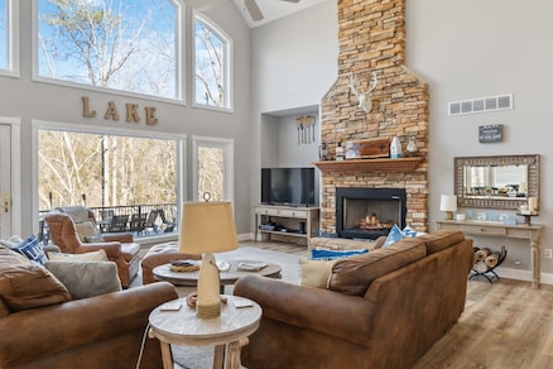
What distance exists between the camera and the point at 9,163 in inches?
208

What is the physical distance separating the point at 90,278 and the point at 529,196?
5.13m

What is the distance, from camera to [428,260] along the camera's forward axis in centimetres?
255

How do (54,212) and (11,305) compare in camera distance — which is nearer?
(11,305)

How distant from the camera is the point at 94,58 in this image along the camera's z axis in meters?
6.29

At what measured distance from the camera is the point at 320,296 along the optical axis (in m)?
2.11

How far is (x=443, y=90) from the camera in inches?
229

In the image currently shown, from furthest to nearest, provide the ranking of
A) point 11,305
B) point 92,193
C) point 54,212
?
point 92,193, point 54,212, point 11,305

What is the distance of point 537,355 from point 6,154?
626 cm

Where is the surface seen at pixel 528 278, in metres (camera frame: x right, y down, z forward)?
(3.23, 1.22, 5.07)

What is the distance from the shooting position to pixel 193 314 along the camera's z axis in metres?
1.91

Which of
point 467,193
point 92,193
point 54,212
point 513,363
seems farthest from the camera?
point 92,193

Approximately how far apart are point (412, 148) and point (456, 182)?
2.59ft

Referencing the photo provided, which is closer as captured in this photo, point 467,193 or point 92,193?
point 467,193

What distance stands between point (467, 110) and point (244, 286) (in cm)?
454

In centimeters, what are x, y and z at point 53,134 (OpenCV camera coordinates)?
(-361, -80, 631)

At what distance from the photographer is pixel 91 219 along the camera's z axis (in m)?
5.34

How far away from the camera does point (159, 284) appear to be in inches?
88.7

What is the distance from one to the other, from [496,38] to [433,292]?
4.18m

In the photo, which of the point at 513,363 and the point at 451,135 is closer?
the point at 513,363

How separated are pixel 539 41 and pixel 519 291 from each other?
308 centimetres

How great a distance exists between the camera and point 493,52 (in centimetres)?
537

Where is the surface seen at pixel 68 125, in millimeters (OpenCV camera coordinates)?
(-3101, -867, 5832)
